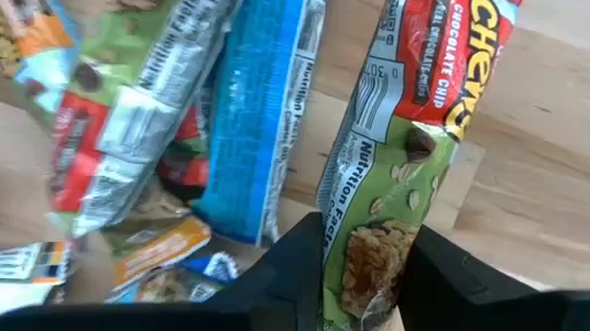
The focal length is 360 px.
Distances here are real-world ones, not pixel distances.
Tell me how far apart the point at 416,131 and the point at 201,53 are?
2.62 inches

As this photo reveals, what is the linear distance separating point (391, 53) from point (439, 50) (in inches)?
0.44

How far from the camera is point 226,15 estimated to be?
0.11 meters

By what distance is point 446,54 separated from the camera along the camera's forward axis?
76mm

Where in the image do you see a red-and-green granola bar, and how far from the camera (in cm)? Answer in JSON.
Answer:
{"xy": [404, 130], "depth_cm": 8.1}

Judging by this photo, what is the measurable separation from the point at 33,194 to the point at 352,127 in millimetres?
149

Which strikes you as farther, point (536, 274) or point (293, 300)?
point (536, 274)

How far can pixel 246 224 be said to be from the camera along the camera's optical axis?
0.13m

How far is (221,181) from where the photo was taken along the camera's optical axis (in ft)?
0.41

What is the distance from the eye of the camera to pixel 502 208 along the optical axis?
0.14 metres

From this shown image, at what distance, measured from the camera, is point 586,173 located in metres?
0.13

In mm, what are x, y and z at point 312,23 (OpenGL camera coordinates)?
(6, 46, -115)

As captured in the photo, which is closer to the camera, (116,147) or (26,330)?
(26,330)

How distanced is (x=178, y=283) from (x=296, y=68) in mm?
89

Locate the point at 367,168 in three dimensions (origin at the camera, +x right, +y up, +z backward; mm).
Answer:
(18, -1, -86)

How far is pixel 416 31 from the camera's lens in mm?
77

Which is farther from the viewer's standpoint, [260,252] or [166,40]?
[260,252]

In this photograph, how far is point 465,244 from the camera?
0.14 metres
